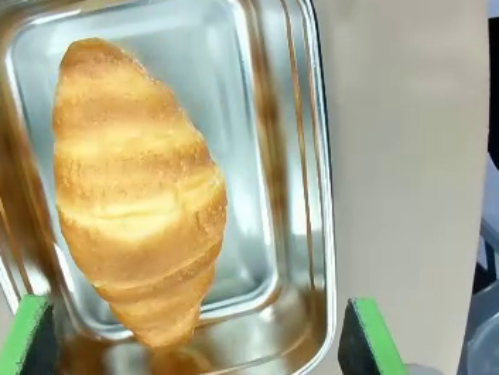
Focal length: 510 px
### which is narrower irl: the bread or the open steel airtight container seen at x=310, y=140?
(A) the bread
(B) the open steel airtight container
(A) the bread

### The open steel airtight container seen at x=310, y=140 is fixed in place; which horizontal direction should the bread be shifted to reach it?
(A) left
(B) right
(B) right

